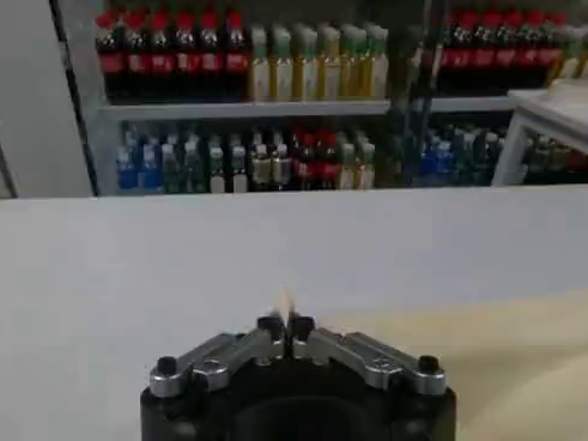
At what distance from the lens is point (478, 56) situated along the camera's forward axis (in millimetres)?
1267

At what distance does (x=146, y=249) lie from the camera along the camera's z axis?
40.0cm

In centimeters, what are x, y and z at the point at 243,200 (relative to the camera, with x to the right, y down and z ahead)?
(-6.5, -2.5, 50.3)

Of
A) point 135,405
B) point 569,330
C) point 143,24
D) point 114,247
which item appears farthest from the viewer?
point 143,24

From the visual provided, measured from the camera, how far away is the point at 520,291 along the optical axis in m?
0.38

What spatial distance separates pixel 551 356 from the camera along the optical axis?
310mm

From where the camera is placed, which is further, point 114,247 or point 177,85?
point 177,85

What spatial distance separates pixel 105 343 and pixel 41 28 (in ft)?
5.70

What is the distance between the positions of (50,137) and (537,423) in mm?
1990

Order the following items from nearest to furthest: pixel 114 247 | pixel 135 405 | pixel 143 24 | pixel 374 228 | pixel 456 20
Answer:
pixel 135 405
pixel 114 247
pixel 374 228
pixel 143 24
pixel 456 20

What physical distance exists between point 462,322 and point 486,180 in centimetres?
124.4

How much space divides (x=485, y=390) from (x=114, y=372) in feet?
0.85

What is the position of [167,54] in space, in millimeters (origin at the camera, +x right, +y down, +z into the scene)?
(-363, -473, 1102)

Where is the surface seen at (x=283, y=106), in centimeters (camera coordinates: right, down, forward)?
(-3.5, -34.3, 119.1)

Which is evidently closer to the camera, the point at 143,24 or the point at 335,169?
the point at 143,24

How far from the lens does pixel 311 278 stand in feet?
1.23

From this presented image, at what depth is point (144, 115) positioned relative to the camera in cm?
113.5

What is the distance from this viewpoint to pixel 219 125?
1420 millimetres

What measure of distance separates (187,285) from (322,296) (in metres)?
0.12

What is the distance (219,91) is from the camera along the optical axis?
1.19 m

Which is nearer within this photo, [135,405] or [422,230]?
[135,405]

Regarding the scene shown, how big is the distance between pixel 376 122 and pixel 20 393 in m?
1.30

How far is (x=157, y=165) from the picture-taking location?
4.047 feet
